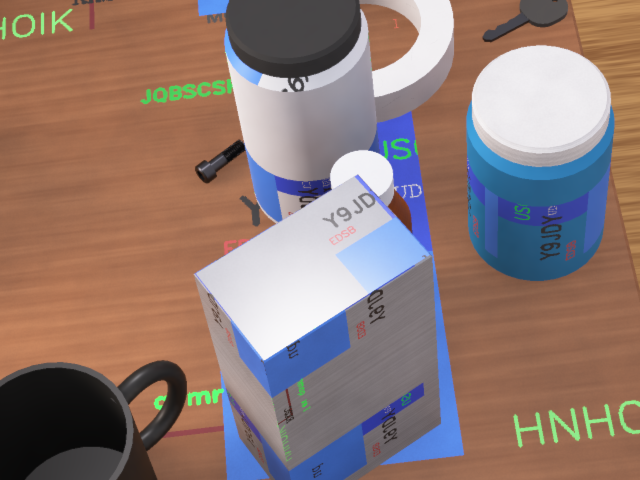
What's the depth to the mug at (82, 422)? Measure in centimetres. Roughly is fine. roughly 81 centimetres
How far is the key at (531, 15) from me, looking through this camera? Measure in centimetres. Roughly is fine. roughly 98 centimetres
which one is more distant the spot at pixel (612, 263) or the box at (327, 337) the spot at pixel (612, 263)
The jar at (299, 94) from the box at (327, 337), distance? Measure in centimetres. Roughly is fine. roughly 15 centimetres
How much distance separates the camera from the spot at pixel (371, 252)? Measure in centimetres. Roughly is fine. roughly 70 centimetres
